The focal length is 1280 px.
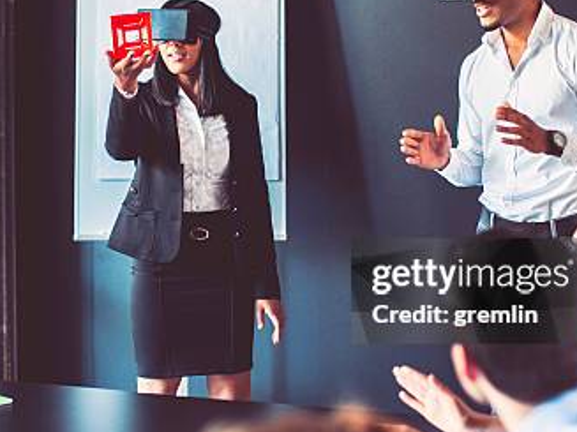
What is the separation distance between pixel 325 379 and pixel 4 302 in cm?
129

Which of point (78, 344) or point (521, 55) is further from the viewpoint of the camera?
point (78, 344)

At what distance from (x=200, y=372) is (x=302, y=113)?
1.11 metres

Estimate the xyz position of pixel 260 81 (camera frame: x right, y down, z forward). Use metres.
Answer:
(-0.10, -0.49, 4.67)

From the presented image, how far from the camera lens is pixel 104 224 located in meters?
4.80

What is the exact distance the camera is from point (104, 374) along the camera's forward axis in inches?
204

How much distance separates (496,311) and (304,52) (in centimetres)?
227

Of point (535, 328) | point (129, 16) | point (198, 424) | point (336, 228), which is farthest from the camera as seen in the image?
point (336, 228)

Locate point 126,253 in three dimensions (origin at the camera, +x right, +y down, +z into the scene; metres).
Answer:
(-0.55, 0.13, 4.33)

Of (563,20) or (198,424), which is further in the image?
(563,20)

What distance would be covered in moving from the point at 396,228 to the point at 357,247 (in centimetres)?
17

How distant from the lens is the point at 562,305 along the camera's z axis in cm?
244

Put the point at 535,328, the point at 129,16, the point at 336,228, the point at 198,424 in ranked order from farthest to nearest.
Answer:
the point at 336,228 → the point at 129,16 → the point at 198,424 → the point at 535,328

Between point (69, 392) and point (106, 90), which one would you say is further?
point (106, 90)

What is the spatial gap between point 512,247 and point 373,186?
1296mm

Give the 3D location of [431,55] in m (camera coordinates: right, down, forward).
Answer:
(0.53, -0.59, 4.71)

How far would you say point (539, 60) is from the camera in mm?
4125

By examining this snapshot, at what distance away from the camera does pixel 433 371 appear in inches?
193

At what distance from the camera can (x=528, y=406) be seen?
1.51m

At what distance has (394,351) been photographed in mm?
4917

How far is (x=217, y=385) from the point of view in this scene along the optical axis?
453cm

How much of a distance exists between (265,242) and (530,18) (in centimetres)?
117

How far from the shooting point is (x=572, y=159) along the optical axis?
372 cm
